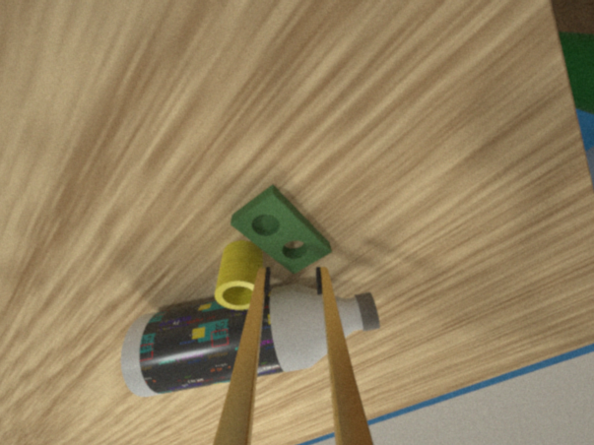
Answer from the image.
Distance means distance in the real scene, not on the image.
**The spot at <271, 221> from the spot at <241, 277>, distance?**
0.043 meters.

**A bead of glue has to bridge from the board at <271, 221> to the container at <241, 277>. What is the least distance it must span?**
0.006 meters.

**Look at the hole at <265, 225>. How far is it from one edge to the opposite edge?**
0.019 meters.

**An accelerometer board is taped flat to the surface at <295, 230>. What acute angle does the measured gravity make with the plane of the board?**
90 deg.

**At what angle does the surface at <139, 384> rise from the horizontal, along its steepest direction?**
20 deg.

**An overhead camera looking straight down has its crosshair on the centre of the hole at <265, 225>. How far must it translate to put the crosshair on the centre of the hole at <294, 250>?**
0.031 meters.

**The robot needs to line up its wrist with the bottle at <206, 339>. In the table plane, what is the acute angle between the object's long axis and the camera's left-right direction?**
12 deg.

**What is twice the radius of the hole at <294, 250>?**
0.019 meters.

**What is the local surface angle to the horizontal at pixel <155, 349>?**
61 deg.

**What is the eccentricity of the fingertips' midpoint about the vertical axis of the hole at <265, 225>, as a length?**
0.017 meters.

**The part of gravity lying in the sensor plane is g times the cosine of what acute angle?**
52 deg.

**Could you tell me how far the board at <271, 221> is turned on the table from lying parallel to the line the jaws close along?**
52 deg.

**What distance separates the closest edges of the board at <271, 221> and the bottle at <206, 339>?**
0.010 meters.

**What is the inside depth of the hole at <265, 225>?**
0.007 meters.

